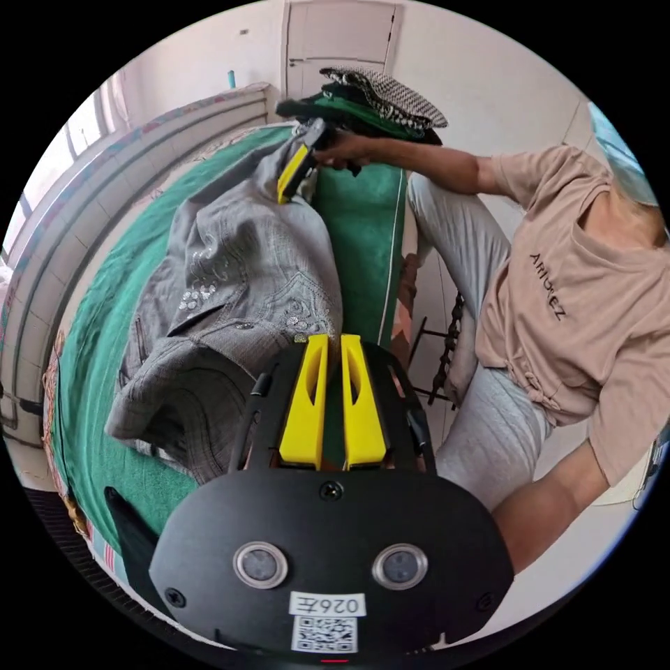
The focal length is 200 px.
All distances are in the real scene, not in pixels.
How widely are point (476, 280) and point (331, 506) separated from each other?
1.884ft

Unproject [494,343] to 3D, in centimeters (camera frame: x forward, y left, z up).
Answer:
(34.8, -34.3, -0.5)

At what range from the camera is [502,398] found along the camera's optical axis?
0.992 ft

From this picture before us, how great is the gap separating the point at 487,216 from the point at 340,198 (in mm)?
392

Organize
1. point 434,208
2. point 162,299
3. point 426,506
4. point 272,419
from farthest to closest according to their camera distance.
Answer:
point 434,208
point 162,299
point 272,419
point 426,506

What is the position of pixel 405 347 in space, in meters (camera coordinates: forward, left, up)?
(0.348, -0.125, -0.013)

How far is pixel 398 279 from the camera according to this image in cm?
35.4

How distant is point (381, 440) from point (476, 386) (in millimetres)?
447

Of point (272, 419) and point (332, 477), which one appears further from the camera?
point (272, 419)

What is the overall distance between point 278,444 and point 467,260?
57.4 centimetres

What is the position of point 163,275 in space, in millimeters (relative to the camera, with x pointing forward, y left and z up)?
(305, 363, 137)

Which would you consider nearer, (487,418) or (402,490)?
(402,490)

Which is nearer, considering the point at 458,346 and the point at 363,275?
the point at 363,275

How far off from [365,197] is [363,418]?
21.80 inches

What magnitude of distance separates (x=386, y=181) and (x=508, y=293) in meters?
0.47

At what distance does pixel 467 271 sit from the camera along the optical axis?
0.44 m

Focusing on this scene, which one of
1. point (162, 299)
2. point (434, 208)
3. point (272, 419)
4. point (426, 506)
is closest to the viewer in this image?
point (426, 506)

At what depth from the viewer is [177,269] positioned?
1.014 feet

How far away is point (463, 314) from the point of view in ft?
1.80

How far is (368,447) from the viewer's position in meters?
0.06

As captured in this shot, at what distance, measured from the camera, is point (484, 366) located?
0.38 m

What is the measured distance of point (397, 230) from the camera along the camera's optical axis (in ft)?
1.31

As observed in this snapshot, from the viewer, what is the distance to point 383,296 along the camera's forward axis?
0.33m
